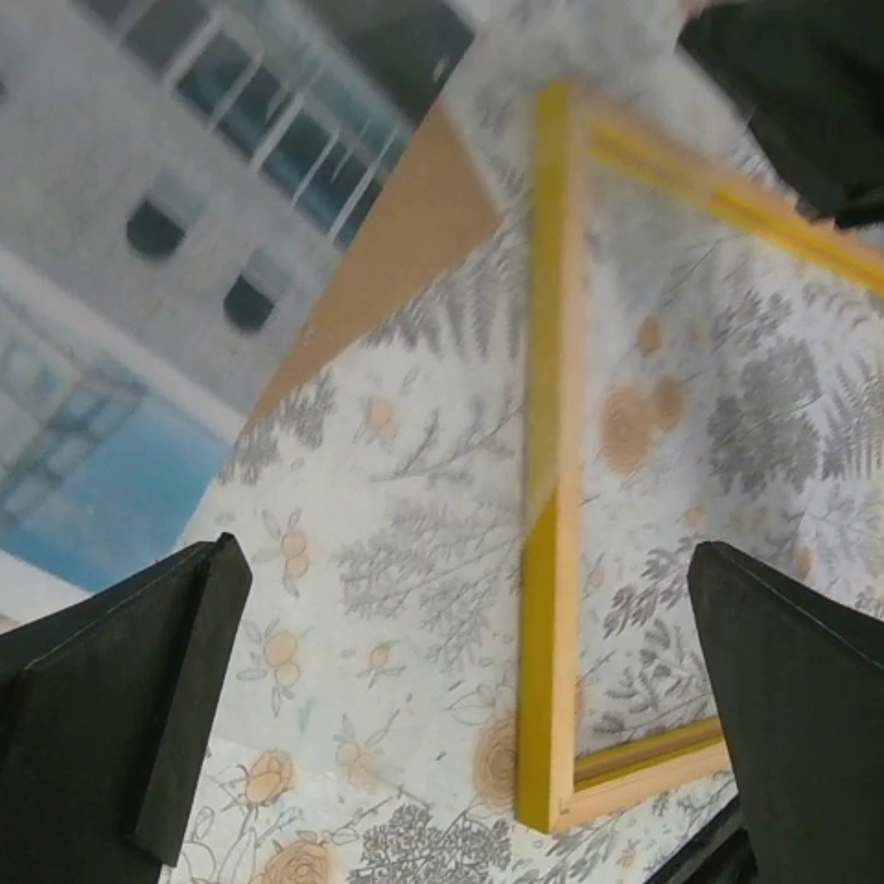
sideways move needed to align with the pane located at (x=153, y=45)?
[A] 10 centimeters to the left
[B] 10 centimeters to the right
[A] 10 centimeters to the left
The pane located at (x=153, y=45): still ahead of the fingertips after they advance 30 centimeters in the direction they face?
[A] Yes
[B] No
[B] No
